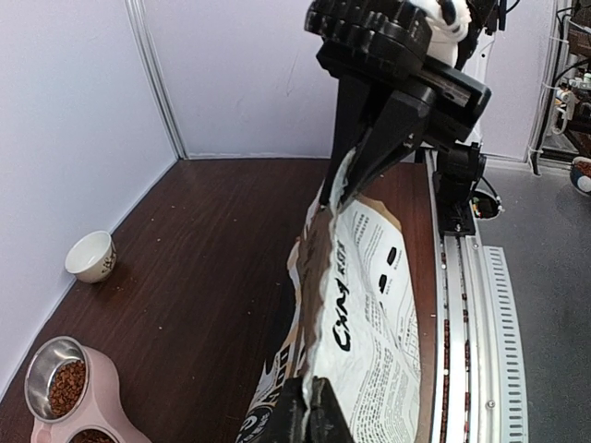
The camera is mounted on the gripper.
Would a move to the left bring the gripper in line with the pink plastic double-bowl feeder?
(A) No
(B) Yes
(B) Yes
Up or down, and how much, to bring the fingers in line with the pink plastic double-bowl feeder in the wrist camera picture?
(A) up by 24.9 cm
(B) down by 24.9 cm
(B) down by 24.9 cm
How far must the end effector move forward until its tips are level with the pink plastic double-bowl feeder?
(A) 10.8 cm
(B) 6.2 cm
(A) 10.8 cm
